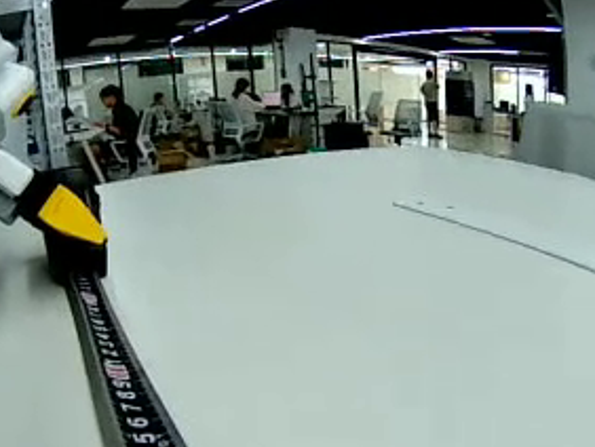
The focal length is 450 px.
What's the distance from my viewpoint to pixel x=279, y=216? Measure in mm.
Roughly 472 mm
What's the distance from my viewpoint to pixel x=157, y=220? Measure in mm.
Roughly 470 mm
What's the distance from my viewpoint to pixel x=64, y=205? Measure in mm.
Roughly 272 mm
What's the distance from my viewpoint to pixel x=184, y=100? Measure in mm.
Roughly 5687 mm
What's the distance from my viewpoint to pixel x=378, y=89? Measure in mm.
Roughly 5906 mm
